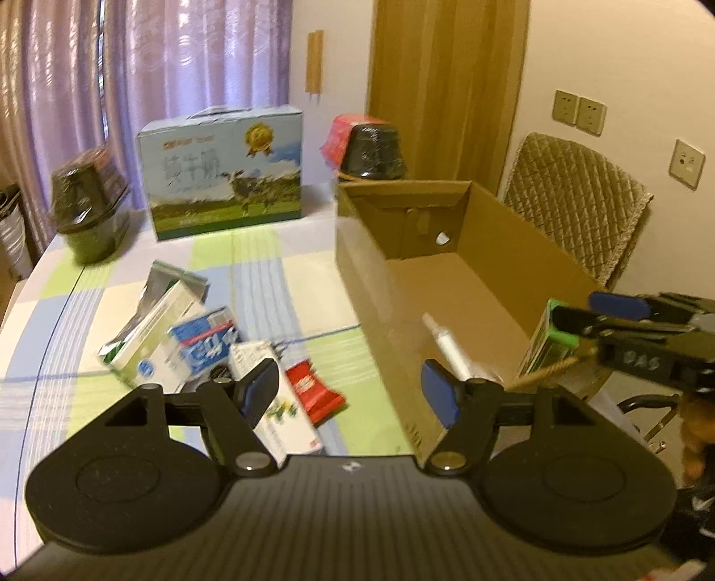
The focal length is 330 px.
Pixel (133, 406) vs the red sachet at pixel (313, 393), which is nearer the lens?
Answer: Pixel (133, 406).
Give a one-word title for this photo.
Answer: Sorting
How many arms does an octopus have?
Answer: An octopus has eight arms.
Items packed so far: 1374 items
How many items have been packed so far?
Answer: 1374 items
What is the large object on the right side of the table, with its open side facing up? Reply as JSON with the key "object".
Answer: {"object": "cardboard box"}
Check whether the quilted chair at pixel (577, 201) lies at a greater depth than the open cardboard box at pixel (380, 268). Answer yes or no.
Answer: Yes.
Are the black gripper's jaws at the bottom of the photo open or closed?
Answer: The gripper is open, with a wide gap between its two jaws.
